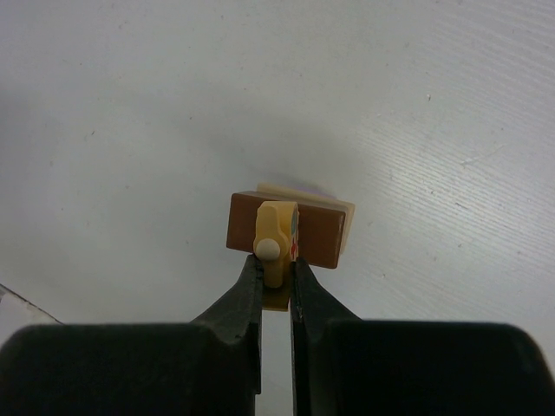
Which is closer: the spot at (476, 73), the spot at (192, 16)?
The spot at (476, 73).
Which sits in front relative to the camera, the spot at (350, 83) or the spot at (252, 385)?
The spot at (252, 385).
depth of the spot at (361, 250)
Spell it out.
Twenty-seven centimetres.
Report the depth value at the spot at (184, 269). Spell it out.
Thirty-one centimetres.
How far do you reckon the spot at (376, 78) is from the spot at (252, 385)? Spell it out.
Twenty-three centimetres.
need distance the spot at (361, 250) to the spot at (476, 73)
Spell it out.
Fifteen centimetres.
